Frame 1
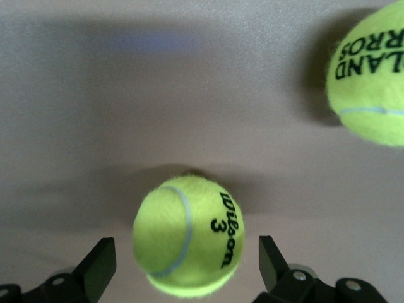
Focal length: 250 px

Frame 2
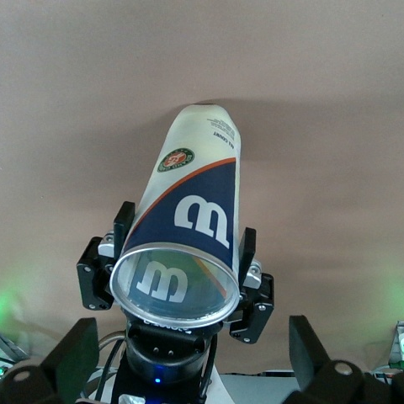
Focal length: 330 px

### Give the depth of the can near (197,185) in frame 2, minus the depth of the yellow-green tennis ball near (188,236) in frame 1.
0.09 m

